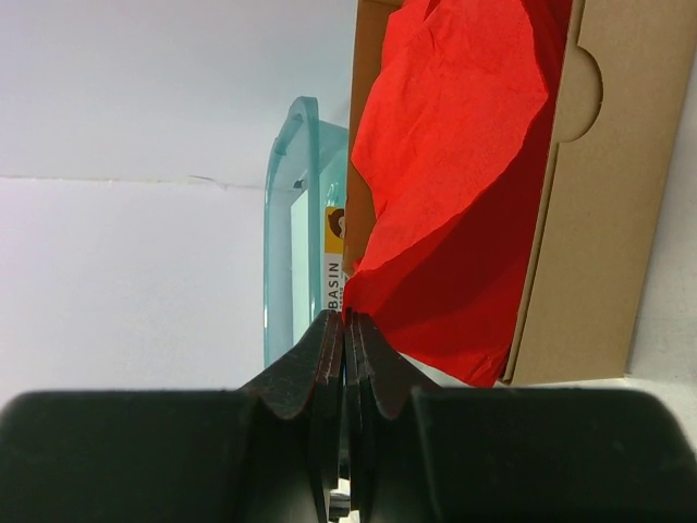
Is the separation between the surface at (x=561, y=191) and the camera under 3 inches?

No

please estimate depth for the surface at (x=496, y=356)
Reply in plain English.

It's 6.7 inches away.

Does the surface at (x=345, y=342) sit beyond the 10 inches mark from the camera?

No

